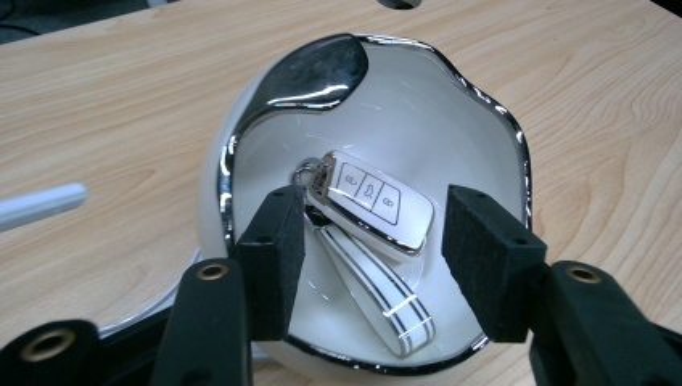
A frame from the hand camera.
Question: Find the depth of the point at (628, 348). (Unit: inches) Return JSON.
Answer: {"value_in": 2}

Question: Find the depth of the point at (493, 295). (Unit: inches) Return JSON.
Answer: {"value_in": 3}

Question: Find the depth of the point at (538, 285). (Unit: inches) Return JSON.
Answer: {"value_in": 3}

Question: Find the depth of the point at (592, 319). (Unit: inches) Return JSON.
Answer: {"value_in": 2}

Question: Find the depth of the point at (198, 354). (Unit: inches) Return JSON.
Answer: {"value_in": 2}

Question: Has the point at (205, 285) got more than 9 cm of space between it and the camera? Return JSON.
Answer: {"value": false}

